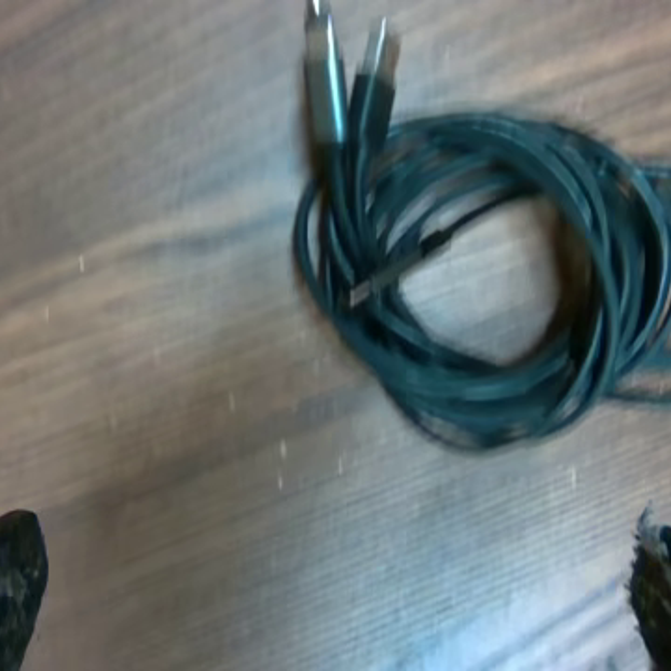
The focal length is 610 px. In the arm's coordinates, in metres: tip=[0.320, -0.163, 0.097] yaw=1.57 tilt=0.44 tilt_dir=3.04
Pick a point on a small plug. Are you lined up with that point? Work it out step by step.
Small plug: at (323, 53)
Where the gripper would land: (330, 433)
Offset right in the image ≈ -0.003 m
Offset up in the image ≈ 0.107 m
Image right, in the arm's axes = (cos(yaw), sin(yaw)) = (cos(1.57), sin(1.57)) = (0.001, 1.000)
Image up, in the arm's axes = (-sin(yaw), cos(yaw)) = (-1.000, 0.001)
Move = offset right × image right + offset up × image up = -0.003 × (0.001, 1.000) + 0.107 × (-1.000, 0.001) = (-0.107, -0.003) m
Goal = tip + move = (0.320, -0.163) + (-0.107, -0.003) = (0.213, -0.166) m
Distance to move = √((-0.107)² + (-0.003)²) = 0.107 m
Lined up (within 0.02 m)? 0.107 ≥ 0.02, so no
